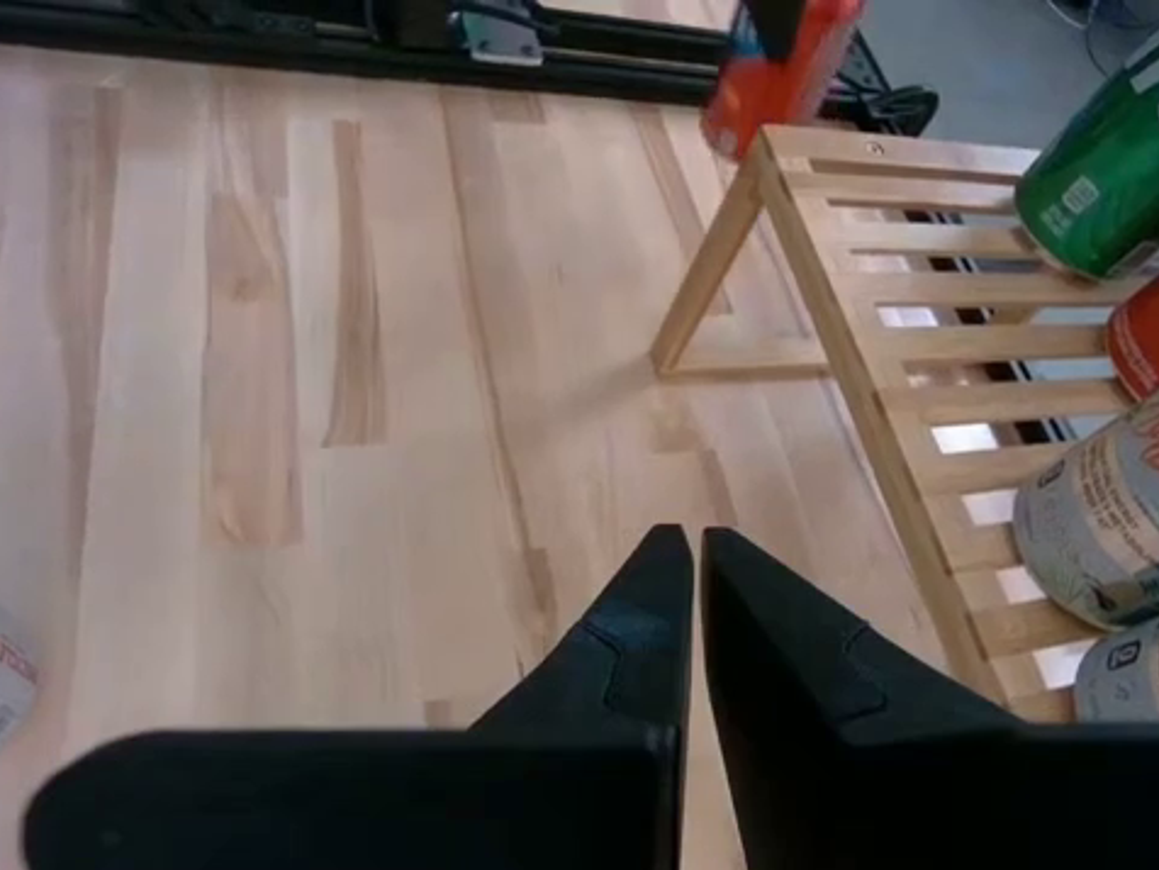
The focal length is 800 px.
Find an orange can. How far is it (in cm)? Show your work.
Location: (773, 88)
Endpoints: (729, 57), (826, 89)
Span in the image = sqrt((826 - 729)^2 + (89 - 57)^2) = 102 px
Real span ≈ 5.8 cm
Depth = focal length * real span / span in the image = 800 * 5.8 / 102 = 45.5 cm
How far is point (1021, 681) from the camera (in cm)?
23.4
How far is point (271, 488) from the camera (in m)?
0.37
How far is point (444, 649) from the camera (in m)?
0.35
